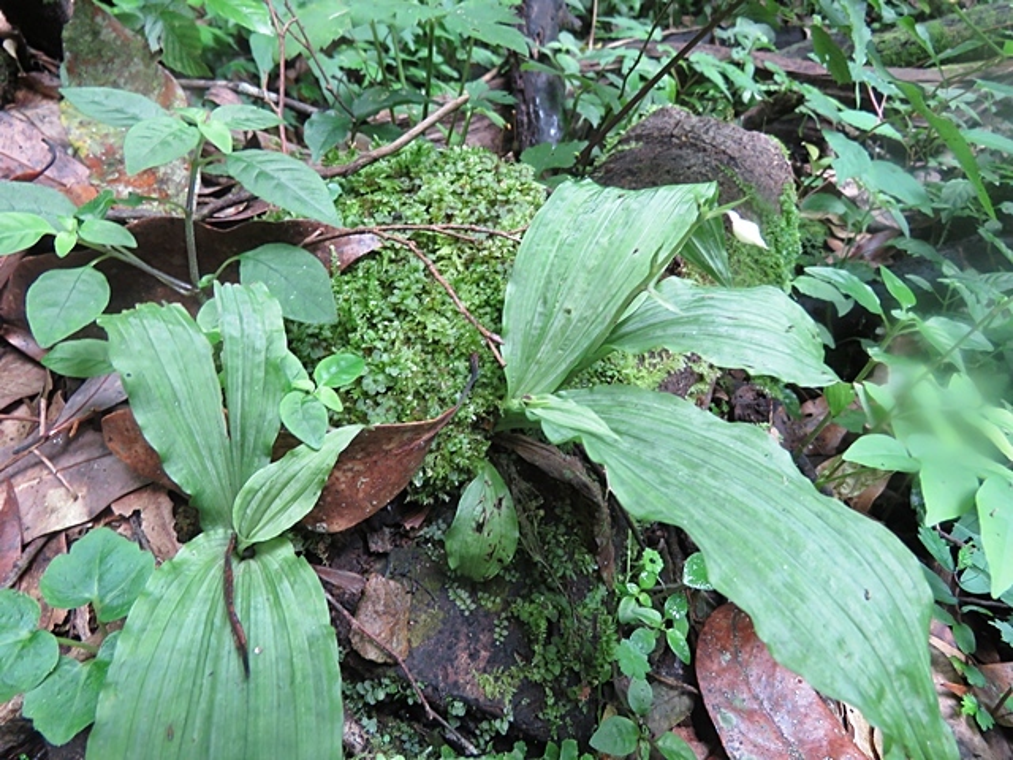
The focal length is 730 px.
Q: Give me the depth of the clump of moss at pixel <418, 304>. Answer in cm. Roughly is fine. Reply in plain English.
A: 41 centimetres from the camera.
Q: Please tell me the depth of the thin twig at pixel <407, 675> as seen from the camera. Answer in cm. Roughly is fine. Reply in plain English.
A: The depth is 33 centimetres.
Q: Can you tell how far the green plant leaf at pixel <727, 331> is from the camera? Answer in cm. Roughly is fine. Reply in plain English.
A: I'd estimate 38 centimetres.
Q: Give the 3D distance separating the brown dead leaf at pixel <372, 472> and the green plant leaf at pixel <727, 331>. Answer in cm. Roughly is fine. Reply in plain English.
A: My estimate is 20 centimetres.
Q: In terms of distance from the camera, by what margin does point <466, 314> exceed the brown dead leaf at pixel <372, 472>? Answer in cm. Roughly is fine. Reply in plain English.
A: It's 5 centimetres deeper.
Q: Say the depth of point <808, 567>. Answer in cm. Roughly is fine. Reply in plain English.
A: Looks like 28 centimetres.
